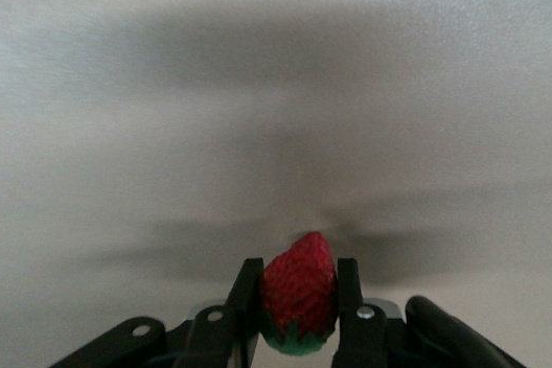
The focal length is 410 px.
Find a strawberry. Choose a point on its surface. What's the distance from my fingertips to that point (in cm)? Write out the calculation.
Where the fingertips would meet: pixel (296, 278), depth ≈ 16.4 cm
Strawberry: pixel (298, 281), depth ≈ 13.8 cm
Forward = object depth − fingertip depth = 13.8 − 16.4 = -2.6 cm
Right of the fingertips ≈ 0.2 cm
Down from the fingertips ≈ -0.8 cm
Distance = √(forward² + right² + down²) = √((-2.6)² + 0.2² + (-0.8)²) = 2.7 cm
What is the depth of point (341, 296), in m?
0.13
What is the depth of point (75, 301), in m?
0.17
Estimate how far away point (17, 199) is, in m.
0.16
